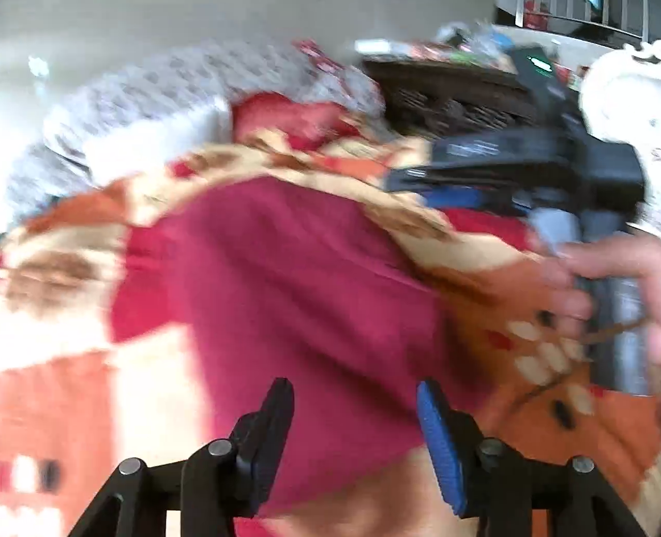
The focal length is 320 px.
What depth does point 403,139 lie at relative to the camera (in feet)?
3.380

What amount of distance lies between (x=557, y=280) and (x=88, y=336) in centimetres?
37.5

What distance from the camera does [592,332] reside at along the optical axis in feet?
0.408

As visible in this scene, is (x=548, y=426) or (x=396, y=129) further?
(x=396, y=129)

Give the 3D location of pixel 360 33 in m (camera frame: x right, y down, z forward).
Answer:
(0.110, -1.106, 1.189)

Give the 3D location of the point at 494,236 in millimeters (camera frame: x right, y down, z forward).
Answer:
(243, -52, 429)

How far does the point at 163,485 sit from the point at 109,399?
0.211 meters

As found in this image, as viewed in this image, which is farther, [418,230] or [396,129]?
[396,129]

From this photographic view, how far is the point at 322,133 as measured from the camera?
796 mm

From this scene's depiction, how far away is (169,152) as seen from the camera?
27.00 inches

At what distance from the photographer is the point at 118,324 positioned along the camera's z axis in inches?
9.74

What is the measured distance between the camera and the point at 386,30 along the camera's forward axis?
122.6 centimetres

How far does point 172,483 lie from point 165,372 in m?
0.190

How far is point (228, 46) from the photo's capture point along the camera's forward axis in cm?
77.7

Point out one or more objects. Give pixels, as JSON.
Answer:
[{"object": "small maroon fleece garment", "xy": [286, 285]}]

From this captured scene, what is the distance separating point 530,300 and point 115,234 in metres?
0.578

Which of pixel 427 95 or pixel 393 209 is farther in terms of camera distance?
pixel 427 95

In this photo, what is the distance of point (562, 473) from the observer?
5.2 cm
